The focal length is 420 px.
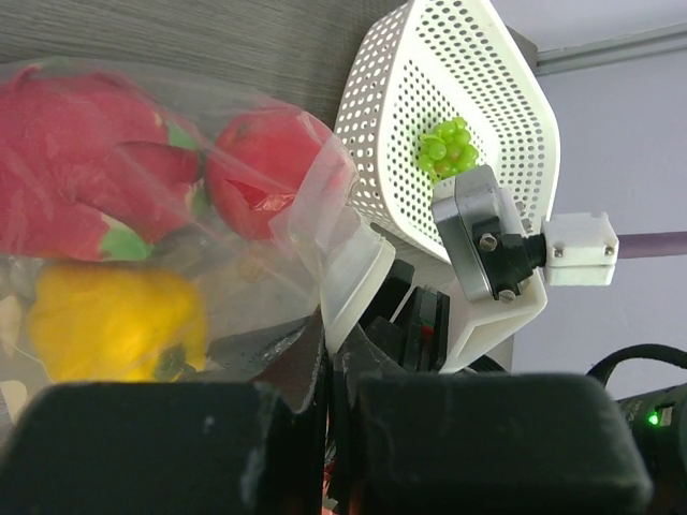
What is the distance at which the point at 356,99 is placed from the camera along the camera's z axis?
0.353 meters

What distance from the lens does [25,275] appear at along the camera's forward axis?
0.660ft

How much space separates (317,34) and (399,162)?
0.502 feet

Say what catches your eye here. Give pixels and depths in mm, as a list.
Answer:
- yellow pepper (107, 321): 194 mm

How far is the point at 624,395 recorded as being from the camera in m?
0.673

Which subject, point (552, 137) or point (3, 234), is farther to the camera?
point (552, 137)

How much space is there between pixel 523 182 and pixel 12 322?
0.573 m

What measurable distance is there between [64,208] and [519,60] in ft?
1.476

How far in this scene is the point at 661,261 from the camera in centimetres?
62.6

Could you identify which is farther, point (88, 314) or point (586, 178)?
point (586, 178)

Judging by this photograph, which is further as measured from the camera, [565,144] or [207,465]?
[565,144]

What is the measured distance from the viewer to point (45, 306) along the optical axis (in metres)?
0.197

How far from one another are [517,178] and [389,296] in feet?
1.531

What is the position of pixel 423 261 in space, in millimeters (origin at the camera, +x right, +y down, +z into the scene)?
(96, 2, 516)

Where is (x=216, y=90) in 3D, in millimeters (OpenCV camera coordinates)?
(-90, -119, 296)

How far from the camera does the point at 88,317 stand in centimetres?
19.4

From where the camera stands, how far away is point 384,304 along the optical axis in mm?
197

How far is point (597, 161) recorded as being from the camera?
2.212 ft
